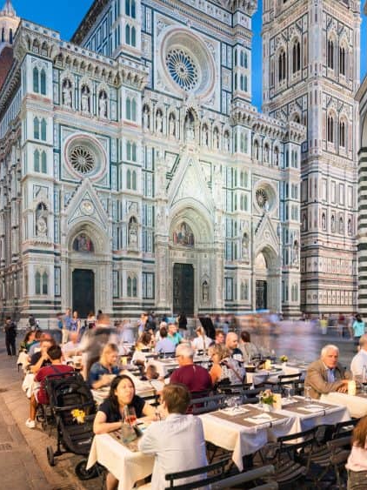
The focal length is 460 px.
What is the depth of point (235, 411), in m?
5.352
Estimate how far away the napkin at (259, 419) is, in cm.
498.8
